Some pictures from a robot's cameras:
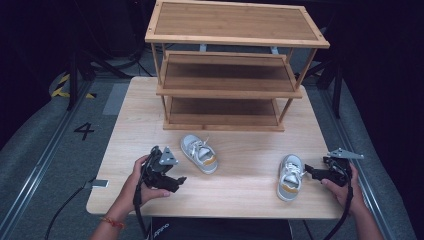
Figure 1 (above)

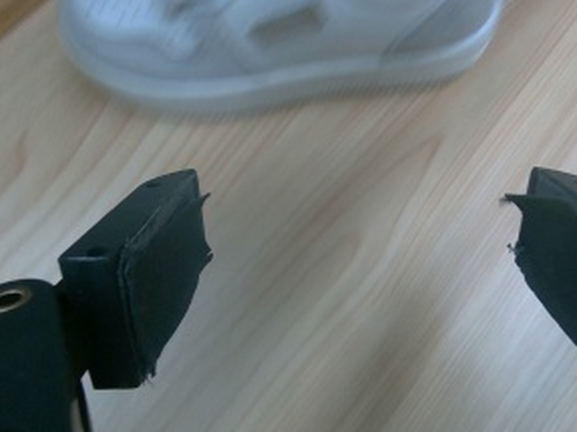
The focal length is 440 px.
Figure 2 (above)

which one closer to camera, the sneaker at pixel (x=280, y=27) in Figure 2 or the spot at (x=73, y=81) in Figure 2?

the sneaker at pixel (x=280, y=27) in Figure 2

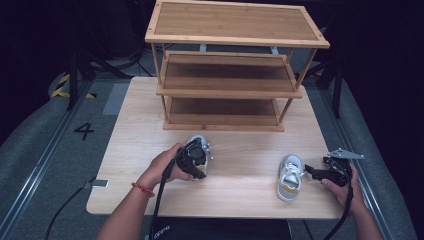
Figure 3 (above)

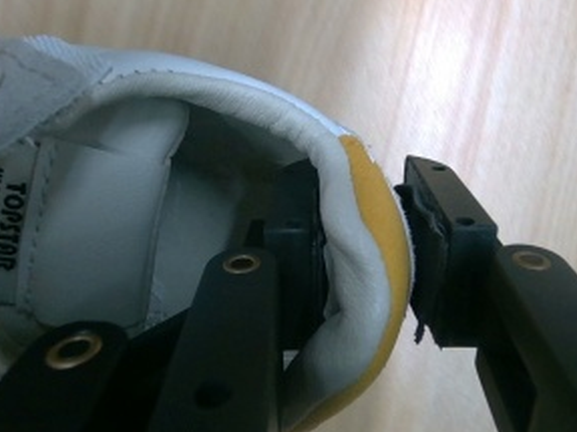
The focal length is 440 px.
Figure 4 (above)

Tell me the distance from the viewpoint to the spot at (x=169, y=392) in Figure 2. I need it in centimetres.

15.2cm

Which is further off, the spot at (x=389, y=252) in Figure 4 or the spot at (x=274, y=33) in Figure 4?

the spot at (x=274, y=33) in Figure 4

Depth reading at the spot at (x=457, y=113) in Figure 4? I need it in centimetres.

13.4cm

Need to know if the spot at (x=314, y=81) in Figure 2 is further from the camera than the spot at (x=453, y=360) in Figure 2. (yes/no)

yes

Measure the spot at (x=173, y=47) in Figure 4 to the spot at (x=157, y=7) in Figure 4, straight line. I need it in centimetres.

1.3cm

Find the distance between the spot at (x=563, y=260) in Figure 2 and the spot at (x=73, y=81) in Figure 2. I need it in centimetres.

19.6cm

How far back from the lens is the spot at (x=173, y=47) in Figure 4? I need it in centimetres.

13.4cm

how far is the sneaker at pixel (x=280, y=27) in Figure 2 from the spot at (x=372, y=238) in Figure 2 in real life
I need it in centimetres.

7.9cm

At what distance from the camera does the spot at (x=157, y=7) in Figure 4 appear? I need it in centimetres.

13.4cm

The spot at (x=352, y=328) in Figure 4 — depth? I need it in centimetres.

7.5cm

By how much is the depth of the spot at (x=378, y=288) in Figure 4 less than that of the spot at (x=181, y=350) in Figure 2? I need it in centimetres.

8.1cm

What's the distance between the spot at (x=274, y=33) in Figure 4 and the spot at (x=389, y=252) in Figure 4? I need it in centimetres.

8.8cm

